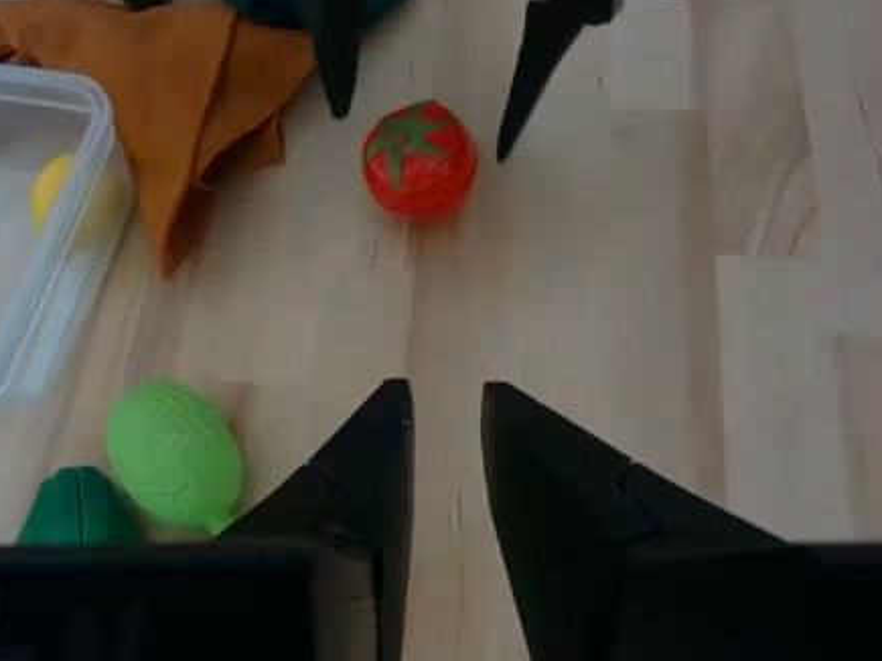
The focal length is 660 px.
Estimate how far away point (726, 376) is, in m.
0.285
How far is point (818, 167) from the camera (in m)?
0.314
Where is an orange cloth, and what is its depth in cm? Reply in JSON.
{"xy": [201, 71], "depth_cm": 32.9}
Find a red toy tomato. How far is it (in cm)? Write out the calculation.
Position in the image: (420, 151)
Endpoints: (395, 112), (446, 215)
Size in the image = sqrt((446 - 395)^2 + (215 - 112)^2) = 115 px
True size ≈ 5.4 cm
Distance from the camera = focal length * true size / size in the image = 660 * 5.4 / 115 = 31.0 cm
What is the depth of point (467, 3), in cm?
38.0
